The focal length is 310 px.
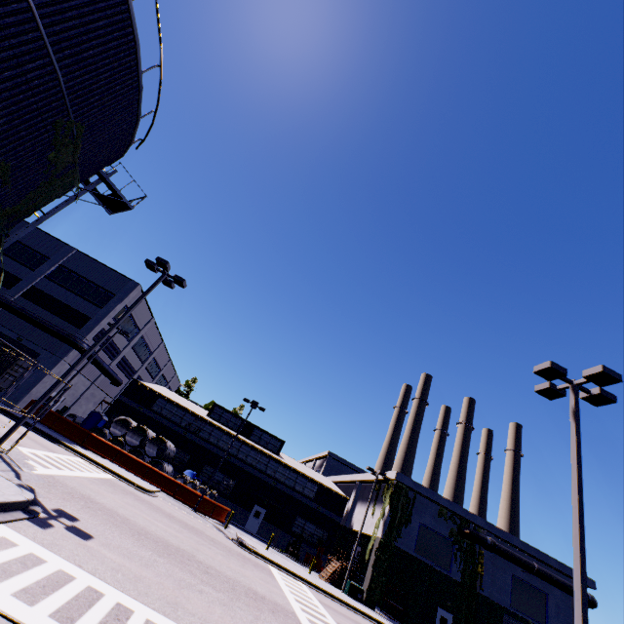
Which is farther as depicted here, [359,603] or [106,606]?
[359,603]

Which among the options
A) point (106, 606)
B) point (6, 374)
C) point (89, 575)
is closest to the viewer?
point (106, 606)

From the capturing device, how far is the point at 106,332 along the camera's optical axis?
1486 cm

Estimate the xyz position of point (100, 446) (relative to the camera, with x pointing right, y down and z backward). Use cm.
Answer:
(-1824, 1158, -2695)

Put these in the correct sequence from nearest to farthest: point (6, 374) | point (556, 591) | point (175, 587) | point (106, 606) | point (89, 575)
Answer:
1. point (106, 606)
2. point (89, 575)
3. point (175, 587)
4. point (6, 374)
5. point (556, 591)

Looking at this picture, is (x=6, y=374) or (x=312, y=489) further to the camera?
(x=312, y=489)

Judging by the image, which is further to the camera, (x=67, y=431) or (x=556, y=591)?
(x=556, y=591)

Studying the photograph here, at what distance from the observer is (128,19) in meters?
9.62

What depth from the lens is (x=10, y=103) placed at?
8.01 metres

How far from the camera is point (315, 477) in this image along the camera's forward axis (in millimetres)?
40281

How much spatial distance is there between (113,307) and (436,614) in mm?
41298

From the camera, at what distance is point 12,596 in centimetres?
504

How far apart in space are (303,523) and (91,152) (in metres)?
39.1

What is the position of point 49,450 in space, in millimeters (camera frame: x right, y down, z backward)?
(-15436, 8162, -18328)

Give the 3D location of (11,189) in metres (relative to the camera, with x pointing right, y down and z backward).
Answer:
(-9.29, -3.78, -9.63)

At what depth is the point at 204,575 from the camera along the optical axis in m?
11.4

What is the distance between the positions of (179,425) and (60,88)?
1399 inches

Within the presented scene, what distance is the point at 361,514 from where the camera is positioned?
35.4 metres

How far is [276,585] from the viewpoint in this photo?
1647cm

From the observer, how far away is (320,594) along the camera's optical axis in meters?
21.3

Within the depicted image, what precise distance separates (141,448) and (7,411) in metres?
11.1

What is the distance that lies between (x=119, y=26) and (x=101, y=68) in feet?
4.32

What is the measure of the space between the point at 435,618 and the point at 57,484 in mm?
31866
